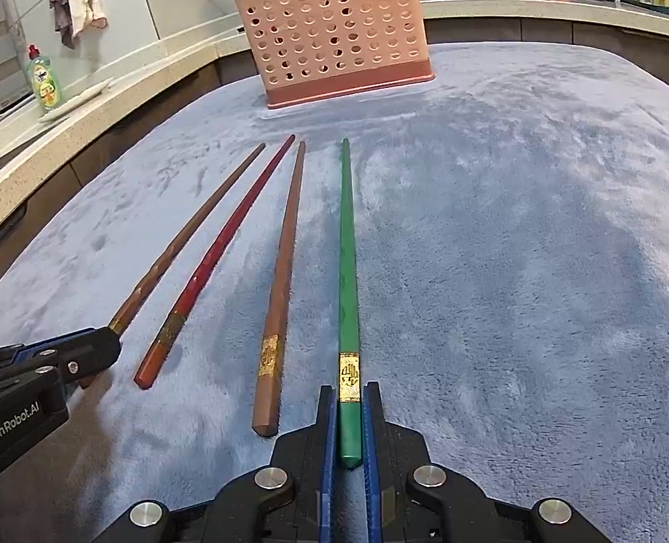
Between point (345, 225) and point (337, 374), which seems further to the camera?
point (345, 225)

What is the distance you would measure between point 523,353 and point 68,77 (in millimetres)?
1278

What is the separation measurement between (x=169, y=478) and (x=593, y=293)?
0.171 meters

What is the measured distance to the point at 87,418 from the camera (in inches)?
5.83

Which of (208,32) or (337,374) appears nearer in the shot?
(337,374)

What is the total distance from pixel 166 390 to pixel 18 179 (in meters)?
0.419

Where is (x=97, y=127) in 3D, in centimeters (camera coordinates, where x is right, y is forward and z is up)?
(-35.2, 50.0, 21.9)

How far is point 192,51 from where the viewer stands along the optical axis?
756 millimetres

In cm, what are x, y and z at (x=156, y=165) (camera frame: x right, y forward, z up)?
(-18.3, 37.9, 11.0)

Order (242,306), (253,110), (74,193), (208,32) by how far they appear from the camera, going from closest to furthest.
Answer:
(242,306) → (253,110) → (74,193) → (208,32)

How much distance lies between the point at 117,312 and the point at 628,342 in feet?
0.783

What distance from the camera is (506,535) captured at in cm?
5.9

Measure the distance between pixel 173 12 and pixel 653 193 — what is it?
111.4cm

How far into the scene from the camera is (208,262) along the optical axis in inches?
8.22

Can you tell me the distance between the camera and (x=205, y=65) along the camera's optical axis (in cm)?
79.1

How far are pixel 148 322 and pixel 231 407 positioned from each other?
0.261ft

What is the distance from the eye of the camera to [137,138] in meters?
0.601

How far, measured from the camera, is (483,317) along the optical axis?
0.141m

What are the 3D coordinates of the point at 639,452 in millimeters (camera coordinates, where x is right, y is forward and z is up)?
(89, 84, -51)

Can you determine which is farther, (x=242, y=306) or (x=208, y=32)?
(x=208, y=32)

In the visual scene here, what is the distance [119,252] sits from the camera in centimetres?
25.5

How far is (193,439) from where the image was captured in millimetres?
130

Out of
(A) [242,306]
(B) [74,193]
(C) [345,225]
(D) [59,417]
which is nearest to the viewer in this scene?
(D) [59,417]
